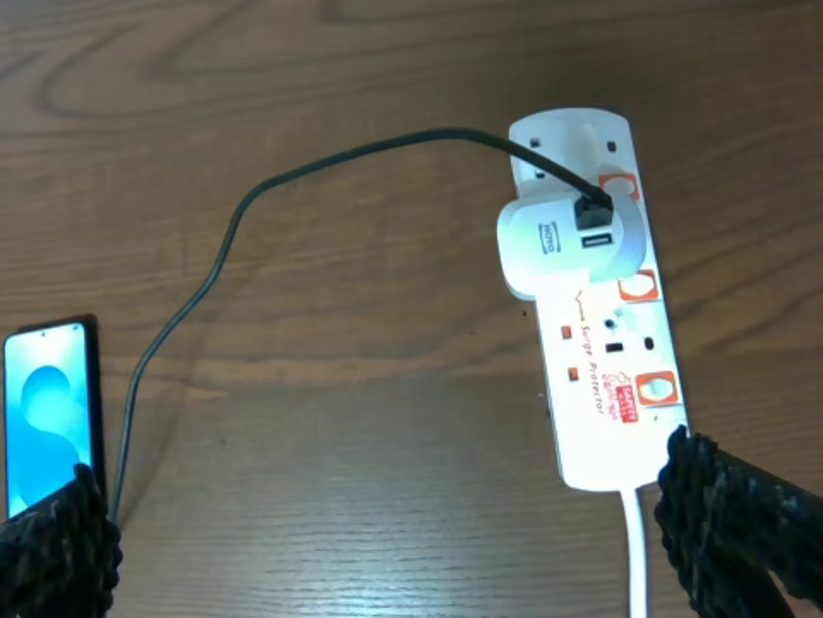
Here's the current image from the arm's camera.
1. How far ahead of your fingertips is the white adapter, counting only the way the gripper faces, in cm? A rough figure will do. Answer in JSON.
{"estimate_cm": 19}
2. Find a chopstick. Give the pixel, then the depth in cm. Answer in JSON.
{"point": null, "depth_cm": null}
